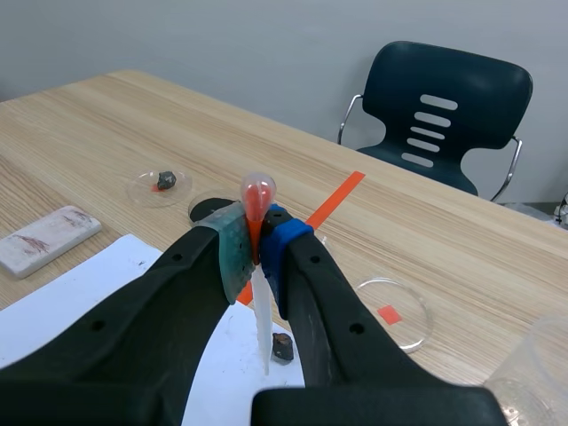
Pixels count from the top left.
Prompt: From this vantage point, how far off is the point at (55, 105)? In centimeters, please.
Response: Its depth is about 68.2 centimetres.

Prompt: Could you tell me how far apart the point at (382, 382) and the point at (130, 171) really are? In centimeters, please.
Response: Close to 55.7 centimetres.

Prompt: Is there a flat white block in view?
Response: yes

